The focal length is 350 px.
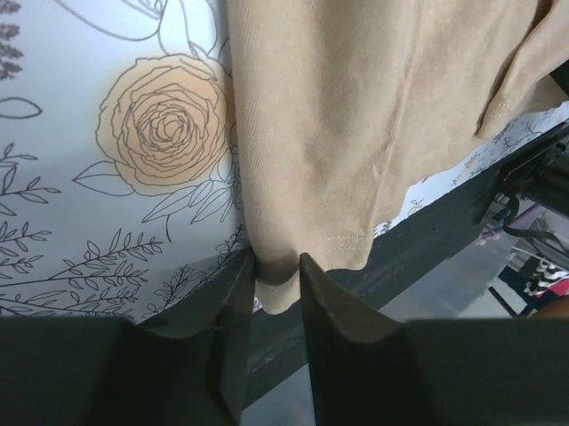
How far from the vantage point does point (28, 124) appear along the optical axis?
2.91 inches

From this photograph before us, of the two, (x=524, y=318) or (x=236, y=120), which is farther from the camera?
(x=236, y=120)

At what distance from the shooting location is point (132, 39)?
3.04 inches

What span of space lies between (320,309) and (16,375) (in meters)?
0.07

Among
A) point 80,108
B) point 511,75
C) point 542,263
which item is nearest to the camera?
point 80,108

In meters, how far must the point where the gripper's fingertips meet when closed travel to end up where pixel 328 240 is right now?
0.03

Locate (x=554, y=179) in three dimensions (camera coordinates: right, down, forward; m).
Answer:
(0.281, -0.037, 0.350)

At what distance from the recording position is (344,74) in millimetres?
112

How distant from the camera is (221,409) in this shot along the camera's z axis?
0.246ft

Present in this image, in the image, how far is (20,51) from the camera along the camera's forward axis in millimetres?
67

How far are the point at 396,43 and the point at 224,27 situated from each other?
55mm

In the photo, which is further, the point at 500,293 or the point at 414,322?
the point at 500,293

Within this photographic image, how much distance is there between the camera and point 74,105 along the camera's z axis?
7.7cm

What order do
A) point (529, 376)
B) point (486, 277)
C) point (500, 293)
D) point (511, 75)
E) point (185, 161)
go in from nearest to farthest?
point (529, 376) < point (185, 161) < point (511, 75) < point (486, 277) < point (500, 293)

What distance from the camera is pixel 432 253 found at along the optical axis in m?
0.34

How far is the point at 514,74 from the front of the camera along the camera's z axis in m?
0.19

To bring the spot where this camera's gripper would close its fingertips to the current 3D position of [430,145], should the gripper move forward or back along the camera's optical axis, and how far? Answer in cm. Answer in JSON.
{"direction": "forward", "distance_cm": 4.0}

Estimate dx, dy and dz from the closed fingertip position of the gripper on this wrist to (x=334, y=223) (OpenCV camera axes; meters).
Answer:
(0.027, -0.015, 0.009)

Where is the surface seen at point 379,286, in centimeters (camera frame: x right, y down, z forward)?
(8.5, 5.8, 29.0)

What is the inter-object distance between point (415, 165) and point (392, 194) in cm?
2.2

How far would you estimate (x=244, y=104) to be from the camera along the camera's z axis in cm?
9.9

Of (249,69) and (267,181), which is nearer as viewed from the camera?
(249,69)

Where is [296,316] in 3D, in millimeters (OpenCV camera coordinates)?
(12, 64, 222)

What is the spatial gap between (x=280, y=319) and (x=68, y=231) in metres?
0.14

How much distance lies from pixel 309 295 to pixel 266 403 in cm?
22.7

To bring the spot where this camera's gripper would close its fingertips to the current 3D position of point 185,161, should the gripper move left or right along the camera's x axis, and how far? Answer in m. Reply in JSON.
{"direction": "left", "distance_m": 0.026}

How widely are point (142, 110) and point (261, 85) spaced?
0.03m
